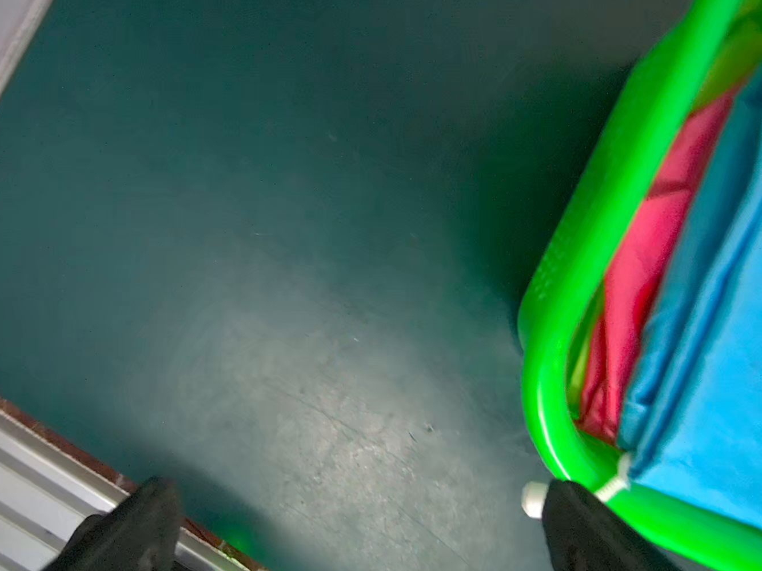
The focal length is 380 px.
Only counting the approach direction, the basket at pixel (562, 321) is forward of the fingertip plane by 5.7 centimeters.
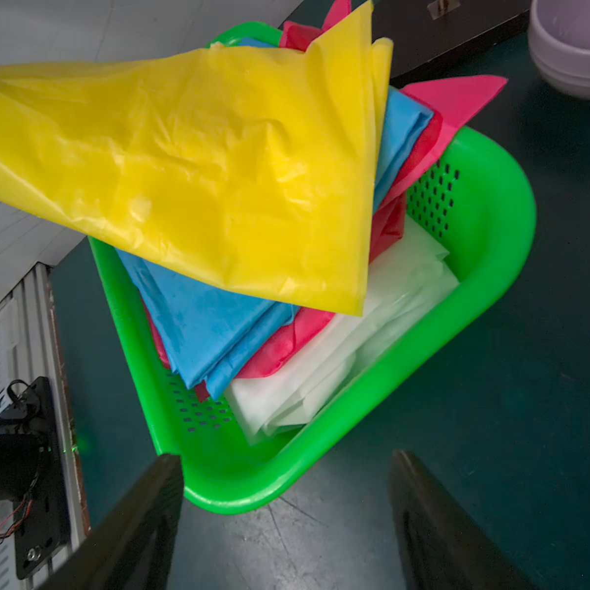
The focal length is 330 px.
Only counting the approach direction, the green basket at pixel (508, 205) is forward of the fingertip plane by 12.0 centimeters.
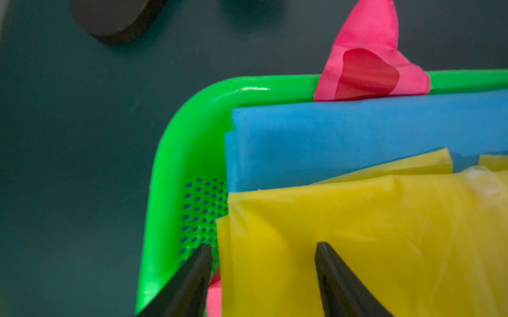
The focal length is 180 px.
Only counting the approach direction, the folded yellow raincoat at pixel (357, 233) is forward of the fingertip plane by 0.6 centimeters.
